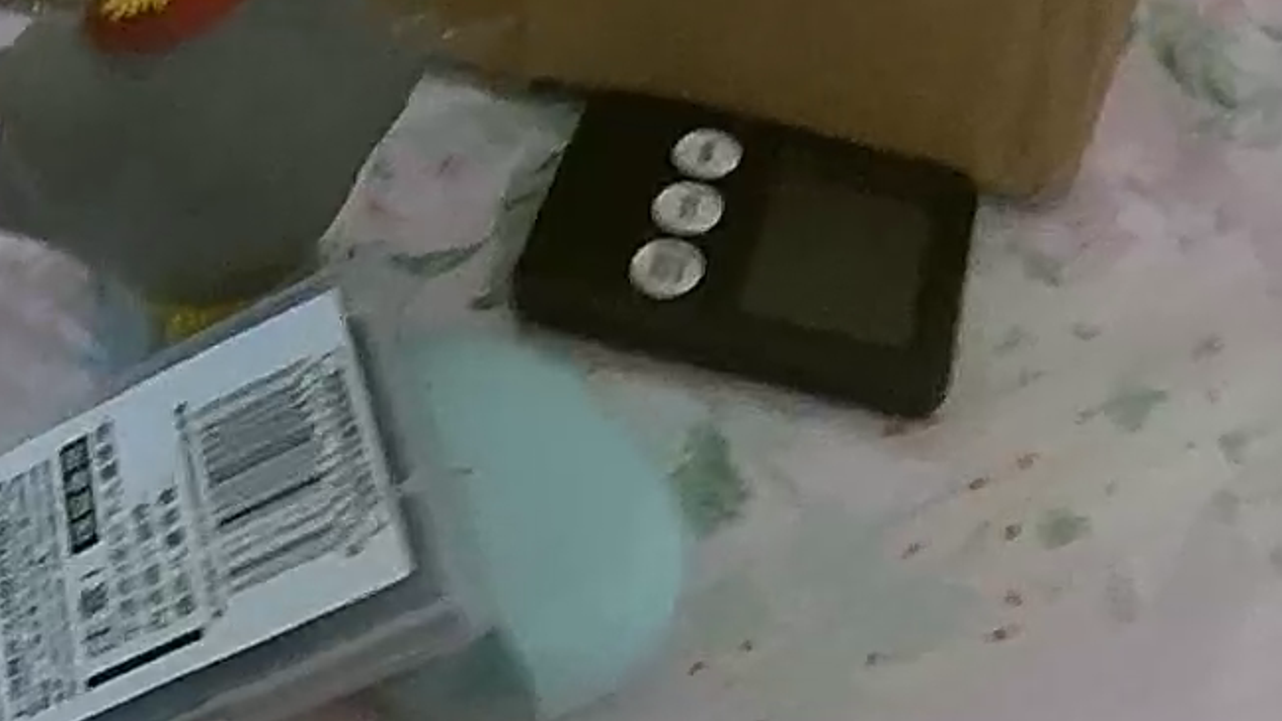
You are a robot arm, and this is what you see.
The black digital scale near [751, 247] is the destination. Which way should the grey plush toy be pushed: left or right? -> right
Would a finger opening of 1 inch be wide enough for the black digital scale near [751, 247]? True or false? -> false
